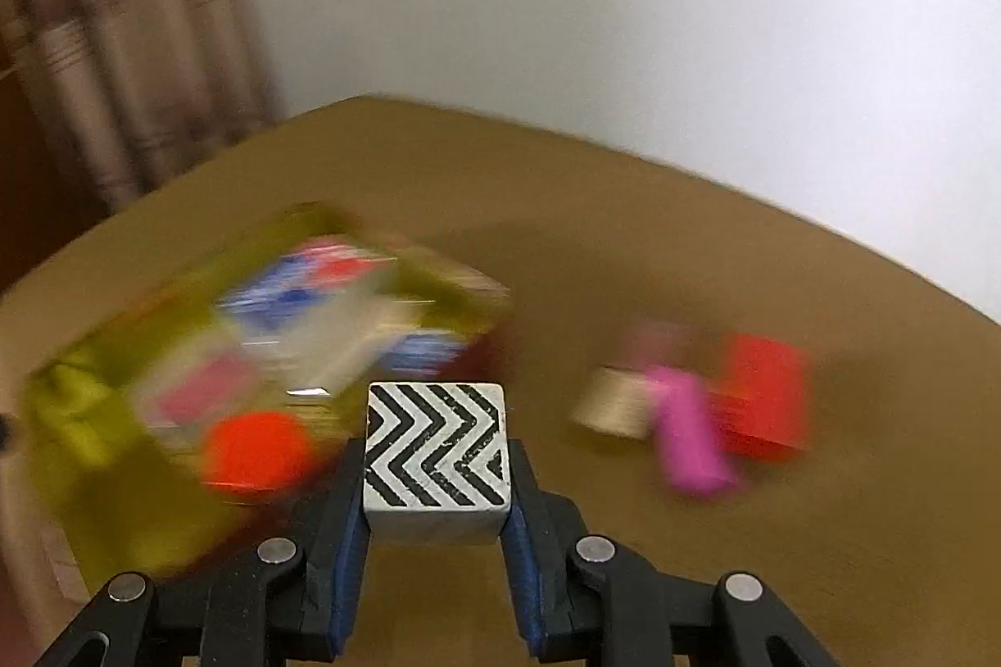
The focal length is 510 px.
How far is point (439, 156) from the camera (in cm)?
46.8
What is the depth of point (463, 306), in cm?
25.2
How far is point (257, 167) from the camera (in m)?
0.526
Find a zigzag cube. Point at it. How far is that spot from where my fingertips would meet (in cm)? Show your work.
Where the fingertips would meet: pixel (431, 468), depth ≈ 12.9 cm
Zigzag cube: pixel (436, 451), depth ≈ 10.0 cm
Forward = object depth - fingertip depth = 10.0 - 12.9 = -2.9 cm
Right of the fingertips ≈ 0.1 cm
Down from the fingertips ≈ -1.2 cm
Total distance = √(forward² + right² + down²) = √((-2.9)² + 0.1² + (-1.2)²) = 3.1 cm
